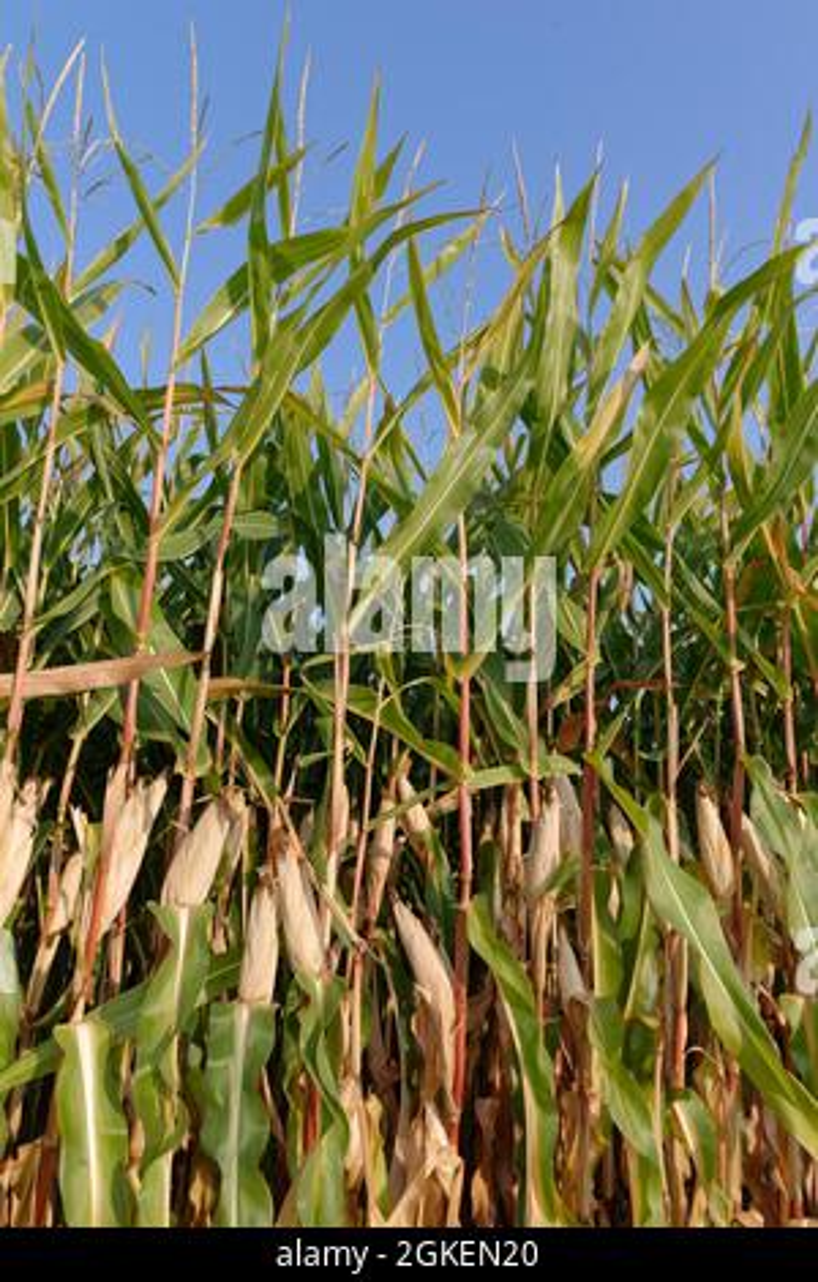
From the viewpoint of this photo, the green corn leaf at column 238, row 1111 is 1.7 m away.
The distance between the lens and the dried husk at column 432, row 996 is 1.9 m.
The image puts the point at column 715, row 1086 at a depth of 1.9 m.
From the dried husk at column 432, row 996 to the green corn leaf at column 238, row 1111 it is 0.3 m.
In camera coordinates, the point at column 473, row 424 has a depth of 1.9 m.
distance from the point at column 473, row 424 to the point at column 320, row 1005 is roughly 0.7 m
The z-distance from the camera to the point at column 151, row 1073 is 1.7 m.
